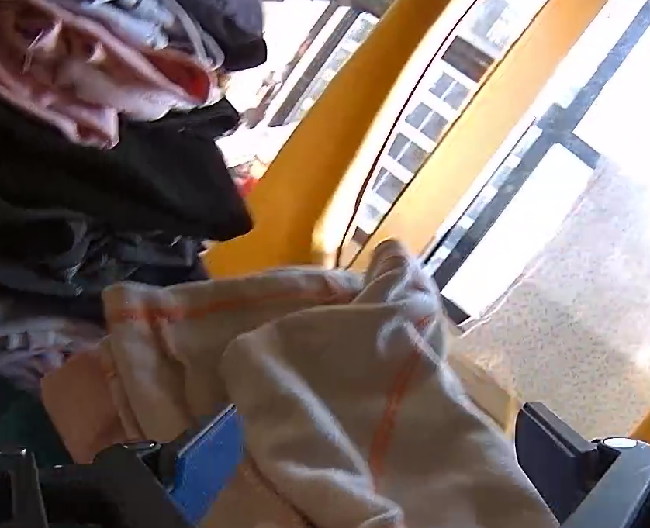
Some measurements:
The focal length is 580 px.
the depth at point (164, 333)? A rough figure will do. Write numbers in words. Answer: Twenty-six centimetres.
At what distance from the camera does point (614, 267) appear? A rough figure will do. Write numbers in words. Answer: One hundred ninety-seven centimetres.
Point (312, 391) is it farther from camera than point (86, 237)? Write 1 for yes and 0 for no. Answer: 0
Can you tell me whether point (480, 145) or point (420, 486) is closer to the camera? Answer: Point (420, 486).
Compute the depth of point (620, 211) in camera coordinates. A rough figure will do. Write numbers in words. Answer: Two hundred three centimetres.
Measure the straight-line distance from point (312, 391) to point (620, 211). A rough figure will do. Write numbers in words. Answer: Two hundred eleven centimetres.
